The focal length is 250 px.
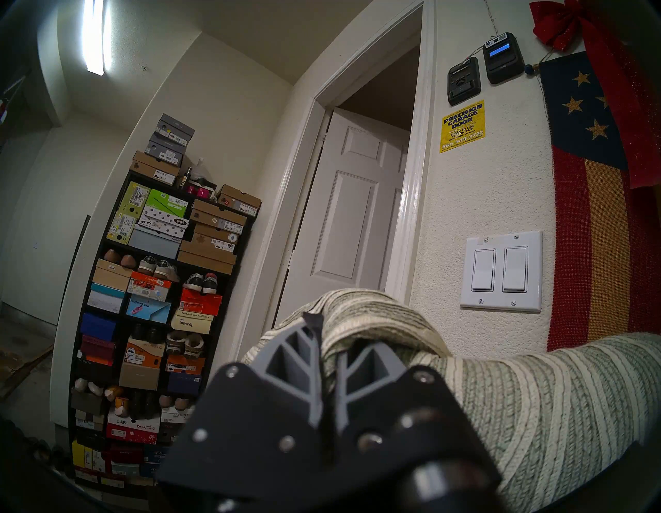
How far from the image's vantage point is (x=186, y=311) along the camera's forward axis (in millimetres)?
1262

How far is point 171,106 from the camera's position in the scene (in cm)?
149.6

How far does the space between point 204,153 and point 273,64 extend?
3.455ft

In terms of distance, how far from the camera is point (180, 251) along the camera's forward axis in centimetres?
126.0

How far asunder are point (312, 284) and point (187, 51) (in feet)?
6.565

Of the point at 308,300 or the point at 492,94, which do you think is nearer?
the point at 492,94

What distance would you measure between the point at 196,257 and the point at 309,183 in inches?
28.55

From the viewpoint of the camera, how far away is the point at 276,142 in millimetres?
1758

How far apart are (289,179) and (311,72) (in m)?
1.076

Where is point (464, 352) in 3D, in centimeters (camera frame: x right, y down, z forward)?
(20.1, 14.3, 35.2)

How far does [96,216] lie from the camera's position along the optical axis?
1199mm

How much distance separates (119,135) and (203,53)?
2.562 meters

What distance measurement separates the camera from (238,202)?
1.479 meters

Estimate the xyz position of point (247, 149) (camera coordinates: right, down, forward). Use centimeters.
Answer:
(-58.1, -76.3, 174.9)

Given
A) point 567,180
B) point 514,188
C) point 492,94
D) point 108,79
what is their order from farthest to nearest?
point 108,79 > point 492,94 > point 514,188 > point 567,180

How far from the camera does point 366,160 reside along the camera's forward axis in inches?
55.20

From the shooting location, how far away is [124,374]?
3.478ft

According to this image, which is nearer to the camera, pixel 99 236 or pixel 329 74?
pixel 99 236

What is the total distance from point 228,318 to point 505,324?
50.74 inches

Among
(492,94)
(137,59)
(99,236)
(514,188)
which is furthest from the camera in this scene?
(137,59)

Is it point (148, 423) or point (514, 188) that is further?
point (148, 423)

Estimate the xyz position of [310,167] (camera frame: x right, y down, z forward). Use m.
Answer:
(-0.097, -0.481, 1.365)

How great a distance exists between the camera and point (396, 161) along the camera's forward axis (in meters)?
1.441
